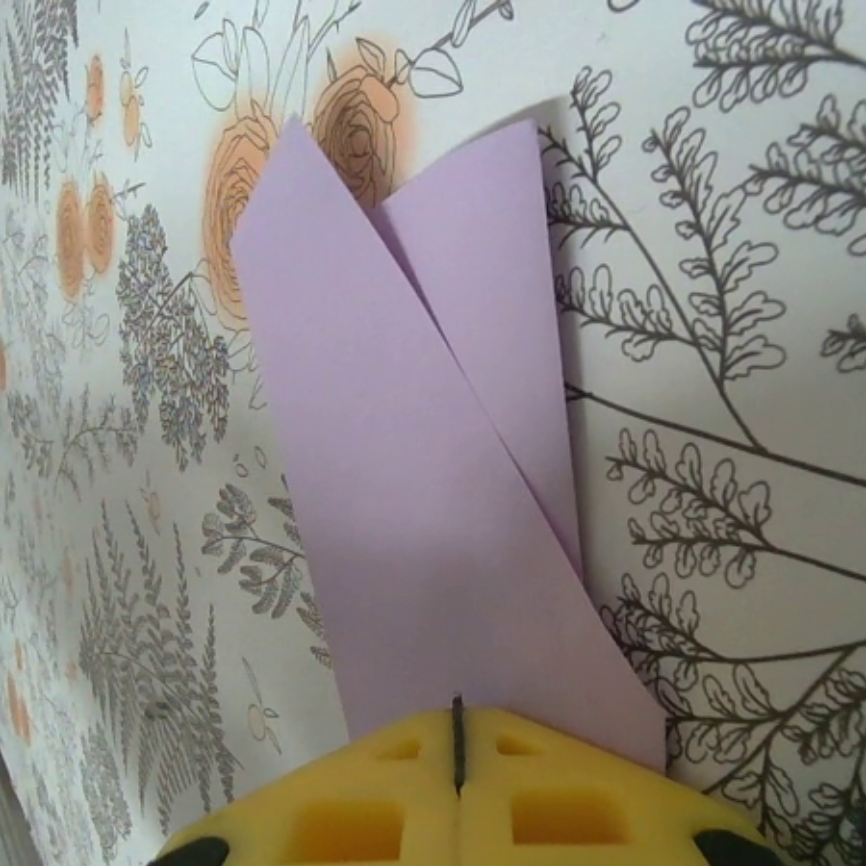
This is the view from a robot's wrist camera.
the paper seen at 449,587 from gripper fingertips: 2.0 centimetres
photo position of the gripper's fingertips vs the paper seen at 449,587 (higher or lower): lower
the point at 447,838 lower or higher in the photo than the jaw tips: lower
